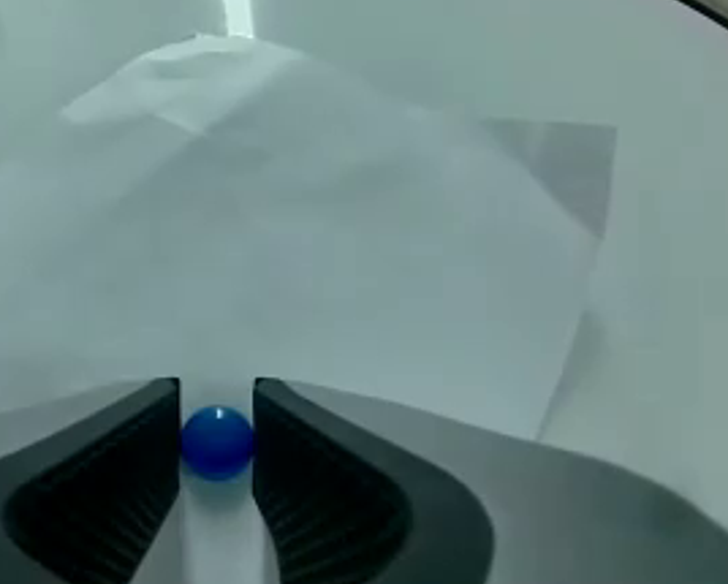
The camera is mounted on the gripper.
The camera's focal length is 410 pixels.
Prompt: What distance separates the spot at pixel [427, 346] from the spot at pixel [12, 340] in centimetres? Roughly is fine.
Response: 12cm

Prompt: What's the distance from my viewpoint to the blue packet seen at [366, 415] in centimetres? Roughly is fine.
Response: not in view

